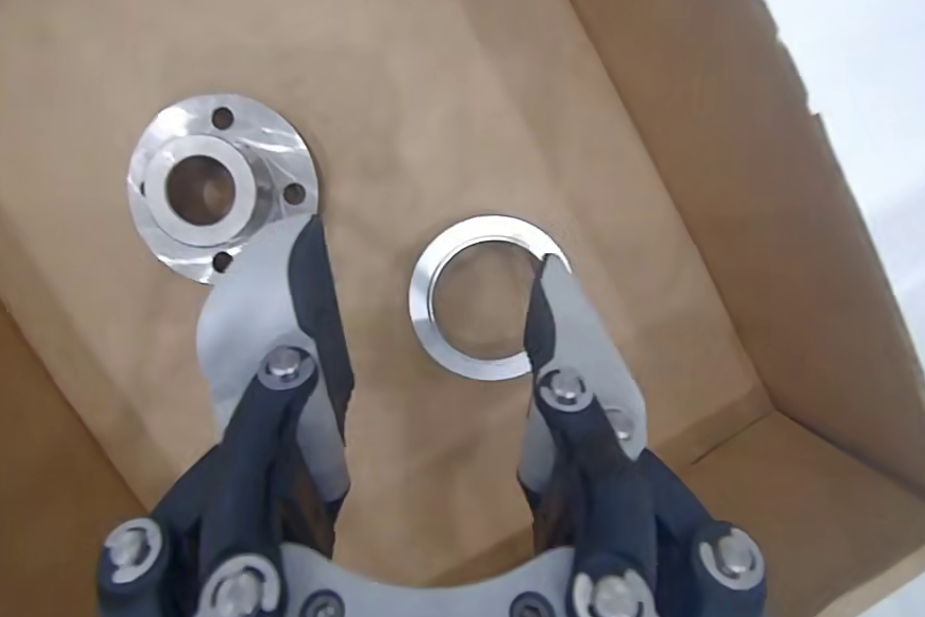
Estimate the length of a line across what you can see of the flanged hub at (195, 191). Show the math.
Actual size ≈ 5.9 cm
Endpoints: (137, 230), (294, 126)
Size in pixels = √((294 − 137)² + (230 − 126)²) = 188 px
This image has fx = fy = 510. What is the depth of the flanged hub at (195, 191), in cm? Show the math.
Depth = focal length × actual size ÷ size in pixels = 510 × 5.9 ÷ 188 = 16.0 cm
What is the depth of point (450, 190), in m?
0.16
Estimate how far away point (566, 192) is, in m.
0.16
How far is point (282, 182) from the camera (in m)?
0.15
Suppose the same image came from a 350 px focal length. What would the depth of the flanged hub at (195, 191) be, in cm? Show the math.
Depth = focal length × actual size ÷ size in pixels = 350 × 5.9 ÷ 188 = 11.0 cm
